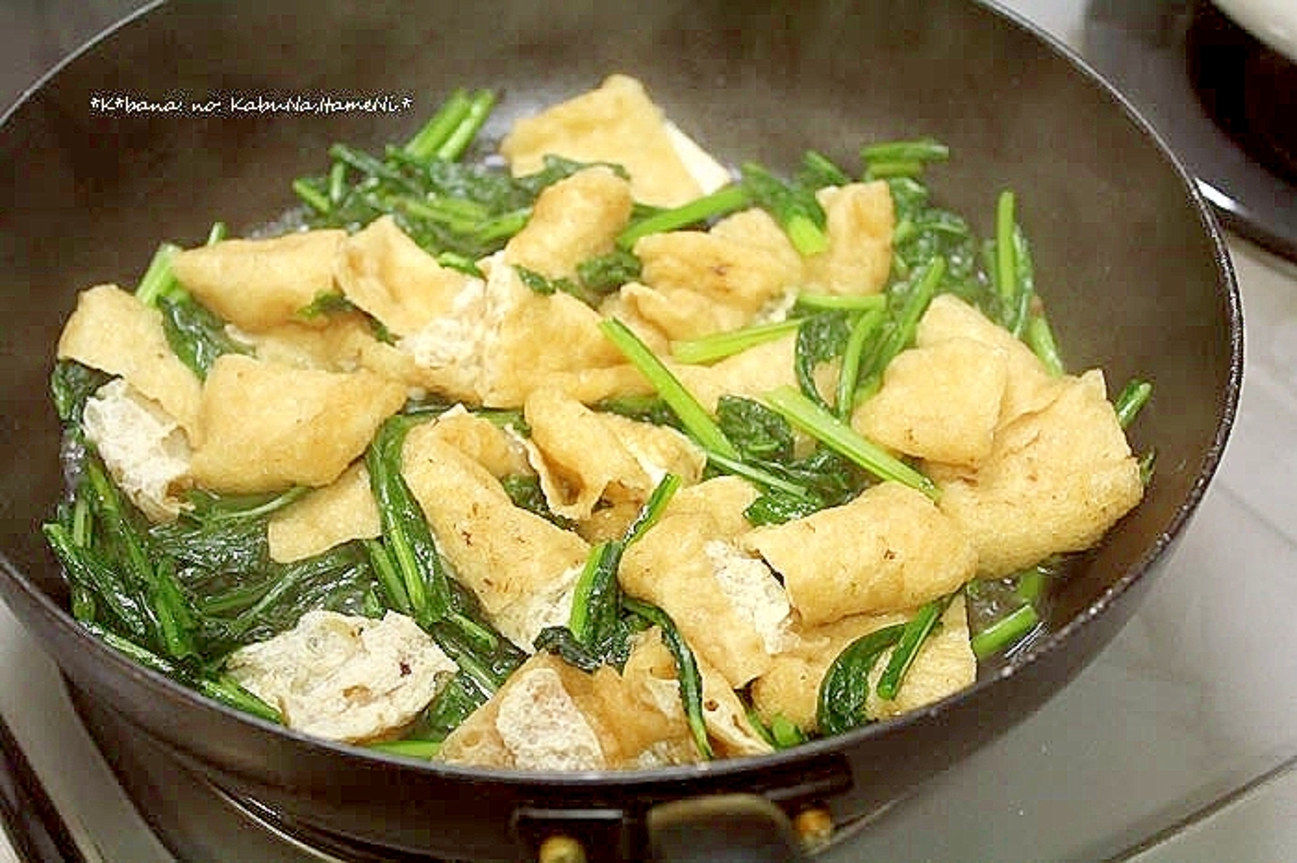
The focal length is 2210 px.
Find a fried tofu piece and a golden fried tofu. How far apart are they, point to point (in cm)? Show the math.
Fried tofu piece: pixel (601, 717), depth: about 42.0 cm
Golden fried tofu: pixel (866, 554), depth: about 45.9 cm
Difference across the image: about 6.1 cm
Depth difference = 45.9 - 42.0 = 3.9 cm
Straight-line distance = sqrt(difference across the image^2 + depth difference^2) = sqrt(6.1^2 + 3.9^2) = 7.2 cm
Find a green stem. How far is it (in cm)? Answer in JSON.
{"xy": [845, 439], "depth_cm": 50.3}
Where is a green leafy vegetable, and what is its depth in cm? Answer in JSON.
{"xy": [406, 525], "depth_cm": 48.8}
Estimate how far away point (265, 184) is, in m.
0.585
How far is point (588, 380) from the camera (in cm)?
51.1
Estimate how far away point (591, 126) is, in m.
0.586
